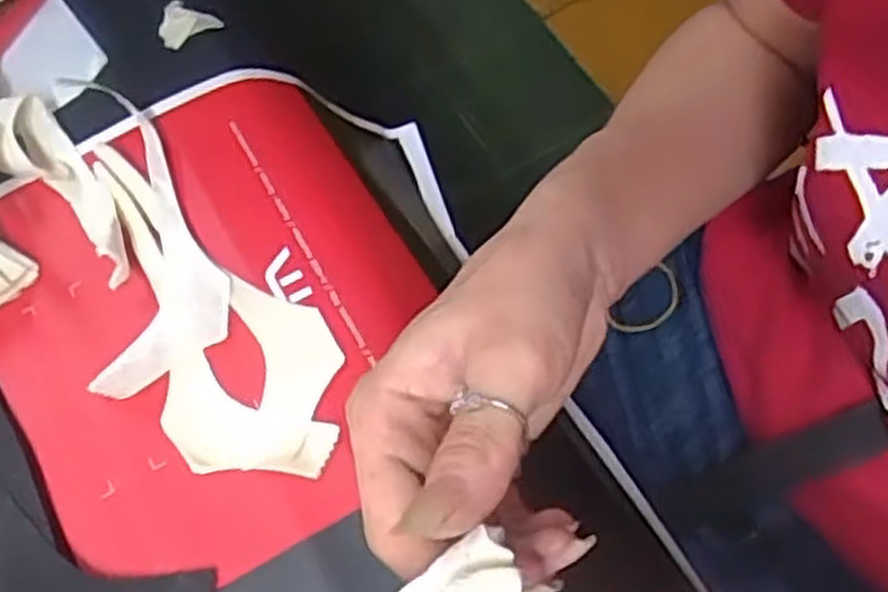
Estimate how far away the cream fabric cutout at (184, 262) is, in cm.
41.1
